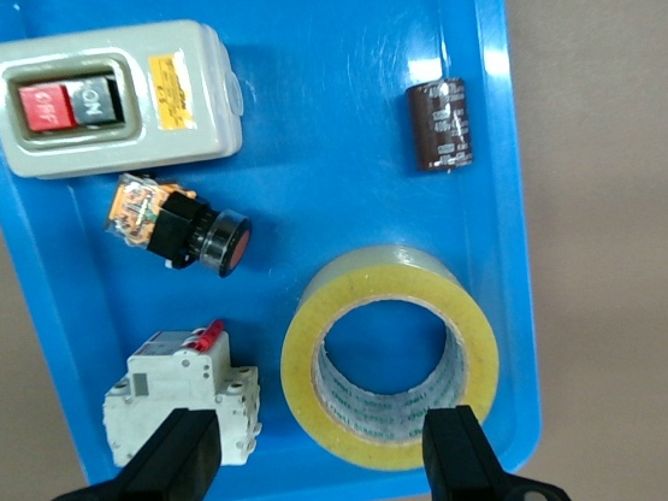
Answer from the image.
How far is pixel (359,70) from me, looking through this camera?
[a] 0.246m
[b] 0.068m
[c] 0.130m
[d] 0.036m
a
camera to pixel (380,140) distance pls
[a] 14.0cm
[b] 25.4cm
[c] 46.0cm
b
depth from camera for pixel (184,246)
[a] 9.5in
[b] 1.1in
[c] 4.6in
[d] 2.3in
a
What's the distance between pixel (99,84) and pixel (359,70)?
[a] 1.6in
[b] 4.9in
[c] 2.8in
b
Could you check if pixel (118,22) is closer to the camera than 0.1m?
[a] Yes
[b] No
b
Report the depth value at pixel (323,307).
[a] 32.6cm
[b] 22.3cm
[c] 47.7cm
b
